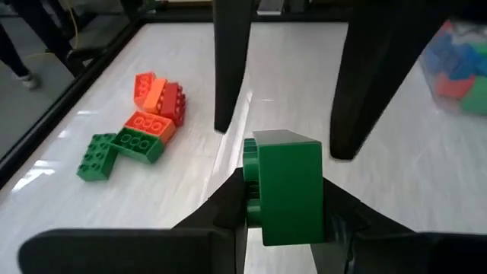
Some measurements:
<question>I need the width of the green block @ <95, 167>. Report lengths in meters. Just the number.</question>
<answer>0.036</answer>
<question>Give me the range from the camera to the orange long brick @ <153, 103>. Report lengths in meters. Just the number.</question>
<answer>0.354</answer>
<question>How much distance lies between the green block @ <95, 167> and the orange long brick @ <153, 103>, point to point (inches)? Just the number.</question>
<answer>4.5</answer>
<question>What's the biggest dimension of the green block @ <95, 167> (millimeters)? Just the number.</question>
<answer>65</answer>
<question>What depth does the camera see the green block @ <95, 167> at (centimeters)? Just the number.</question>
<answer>30.2</answer>
